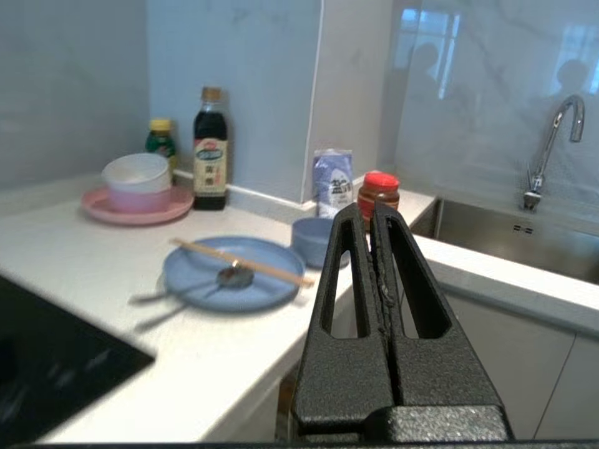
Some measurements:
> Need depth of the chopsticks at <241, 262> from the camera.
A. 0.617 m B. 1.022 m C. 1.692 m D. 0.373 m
A
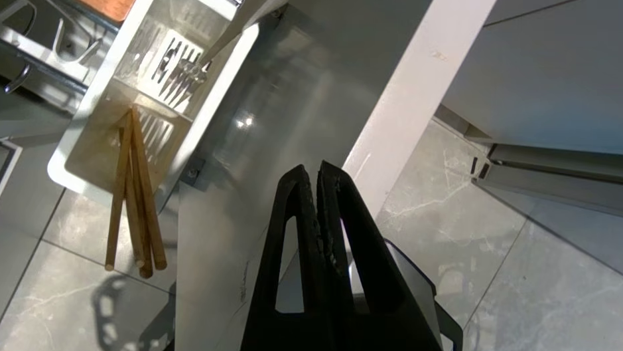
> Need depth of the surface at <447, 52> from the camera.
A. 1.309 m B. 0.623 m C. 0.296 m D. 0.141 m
D
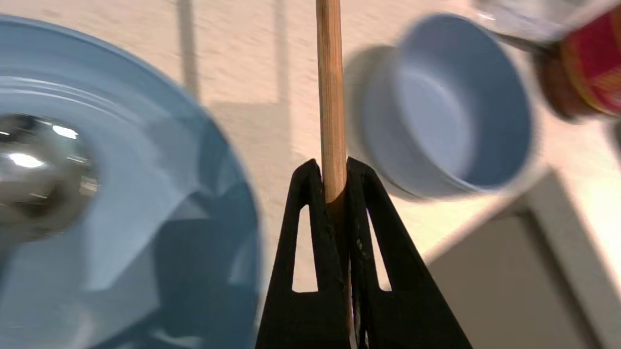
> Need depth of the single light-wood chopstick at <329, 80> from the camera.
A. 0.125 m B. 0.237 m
A
